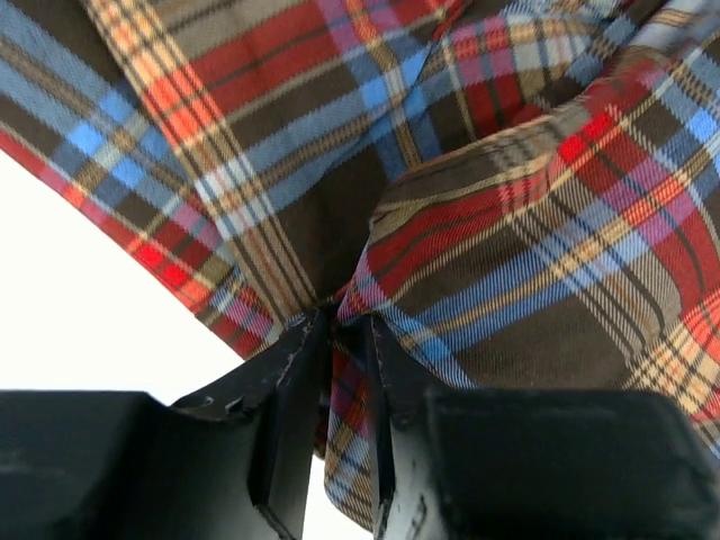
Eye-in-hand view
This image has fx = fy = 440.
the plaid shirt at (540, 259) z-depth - 13.8 centimeters
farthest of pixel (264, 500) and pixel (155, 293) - Pixel (155, 293)
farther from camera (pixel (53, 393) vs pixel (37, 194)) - Pixel (37, 194)
